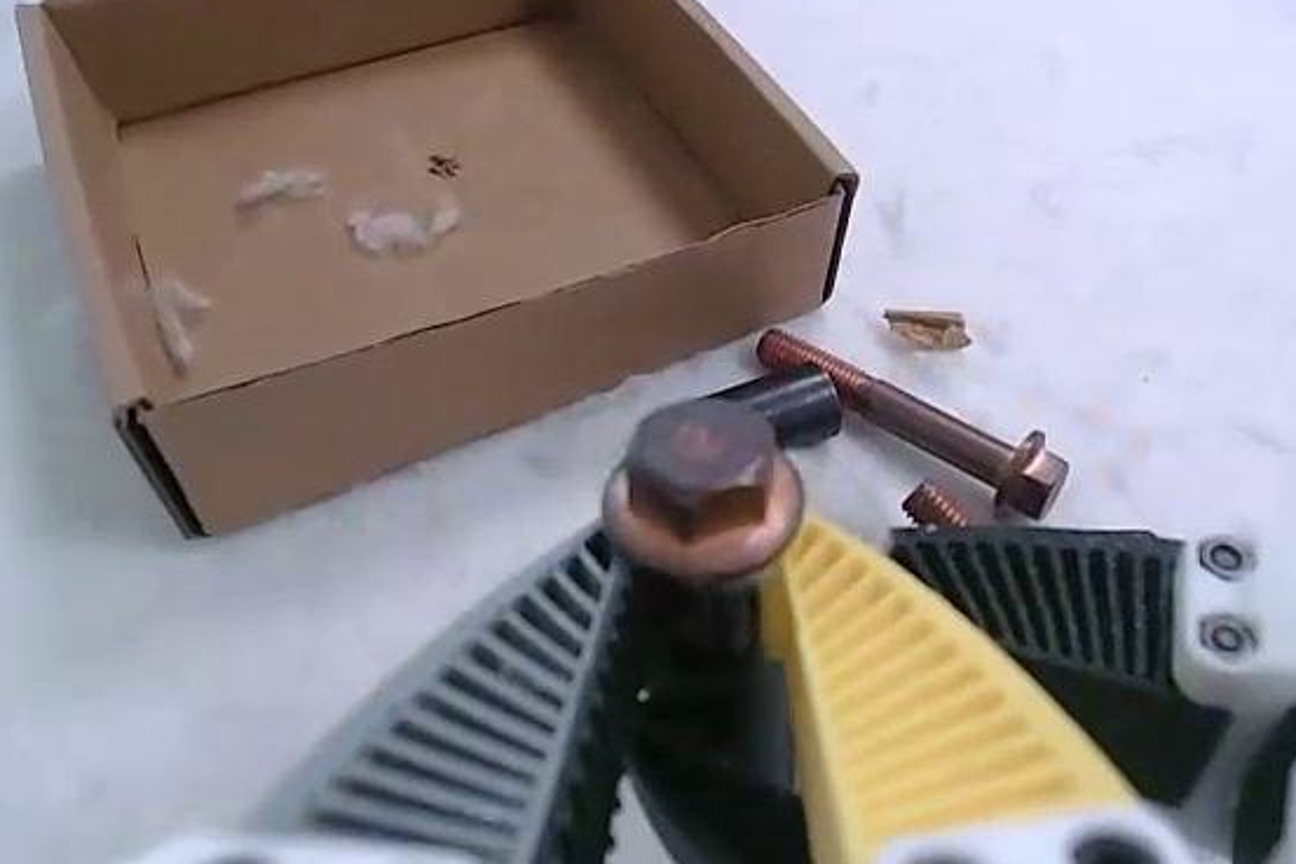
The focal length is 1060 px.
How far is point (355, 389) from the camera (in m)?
0.239
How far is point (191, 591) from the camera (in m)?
0.236
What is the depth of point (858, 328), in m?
0.299
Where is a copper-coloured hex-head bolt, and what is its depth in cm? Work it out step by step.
Location: (701, 509)
Endpoints: (624, 463), (800, 521)
Apparent span = sqrt((800 - 624)**2 + (521 - 463)**2) = 185 px
Real span ~ 2.0 cm
Distance = focal length * real span / apparent span = 1060 * 2.0 / 185 = 11.5 cm
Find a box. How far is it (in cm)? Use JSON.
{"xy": [498, 59], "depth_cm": 38.4}
